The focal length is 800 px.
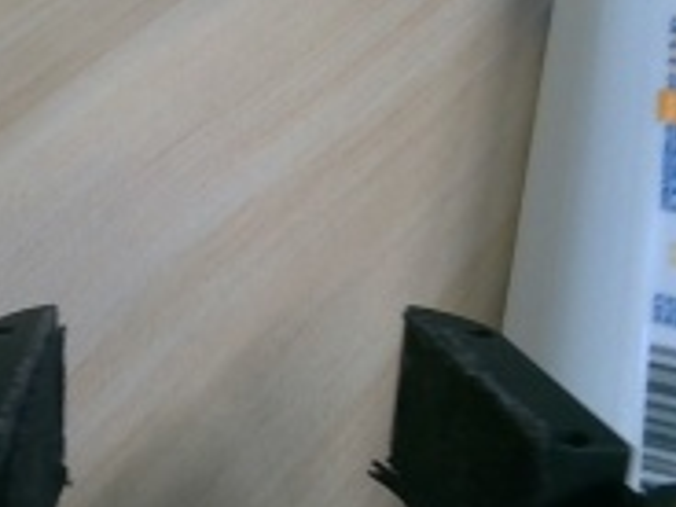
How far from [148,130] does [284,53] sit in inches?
1.48

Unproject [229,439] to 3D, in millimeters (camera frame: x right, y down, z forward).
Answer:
(-19, 32, 134)

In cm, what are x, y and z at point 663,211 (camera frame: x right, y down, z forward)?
(4.9, -0.6, 13.9)

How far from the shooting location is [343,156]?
0.170 m

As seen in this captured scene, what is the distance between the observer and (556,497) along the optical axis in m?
0.074

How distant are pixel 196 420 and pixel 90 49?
81 mm

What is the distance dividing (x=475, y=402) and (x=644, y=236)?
0.210 feet

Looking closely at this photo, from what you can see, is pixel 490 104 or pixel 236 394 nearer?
pixel 236 394

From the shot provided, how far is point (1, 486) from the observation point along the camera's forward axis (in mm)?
64

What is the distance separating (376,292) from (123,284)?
0.049 metres

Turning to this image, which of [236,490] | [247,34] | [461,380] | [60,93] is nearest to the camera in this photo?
[461,380]

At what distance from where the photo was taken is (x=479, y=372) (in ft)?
0.279

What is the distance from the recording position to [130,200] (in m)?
0.149

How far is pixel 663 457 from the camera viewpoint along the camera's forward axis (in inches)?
4.66

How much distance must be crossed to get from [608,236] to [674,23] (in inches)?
1.91

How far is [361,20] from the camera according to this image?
0.190 metres

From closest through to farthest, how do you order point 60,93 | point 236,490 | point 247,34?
point 236,490, point 60,93, point 247,34

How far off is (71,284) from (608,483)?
0.095 metres

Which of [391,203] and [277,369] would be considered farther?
[391,203]

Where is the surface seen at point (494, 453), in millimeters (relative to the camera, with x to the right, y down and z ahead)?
(14, 19, 80)

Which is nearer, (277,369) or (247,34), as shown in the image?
(277,369)

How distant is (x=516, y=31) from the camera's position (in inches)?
8.02

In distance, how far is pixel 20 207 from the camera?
0.459ft
